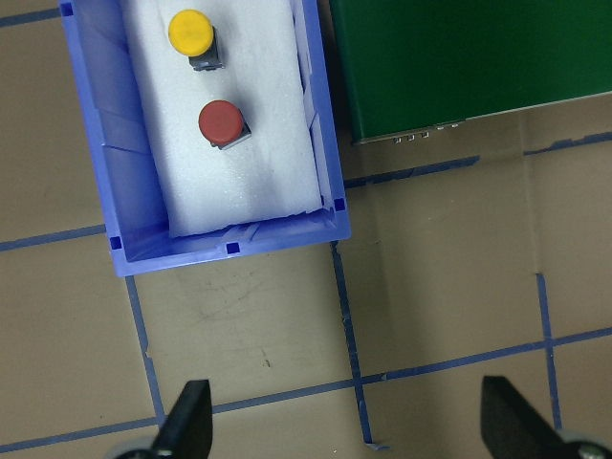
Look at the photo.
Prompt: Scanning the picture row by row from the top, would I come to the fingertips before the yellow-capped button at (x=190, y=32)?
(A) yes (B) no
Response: B

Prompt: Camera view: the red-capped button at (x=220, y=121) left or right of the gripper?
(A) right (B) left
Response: B

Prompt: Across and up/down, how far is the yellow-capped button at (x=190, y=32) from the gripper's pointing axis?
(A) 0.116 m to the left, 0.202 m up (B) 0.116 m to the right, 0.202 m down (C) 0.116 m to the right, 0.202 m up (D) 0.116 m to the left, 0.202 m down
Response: A

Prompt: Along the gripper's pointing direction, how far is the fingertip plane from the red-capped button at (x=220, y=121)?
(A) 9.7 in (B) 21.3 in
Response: A

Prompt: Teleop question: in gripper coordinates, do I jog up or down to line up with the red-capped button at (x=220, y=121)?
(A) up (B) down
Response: A

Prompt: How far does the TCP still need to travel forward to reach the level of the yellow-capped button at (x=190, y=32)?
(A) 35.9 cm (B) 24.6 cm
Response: B

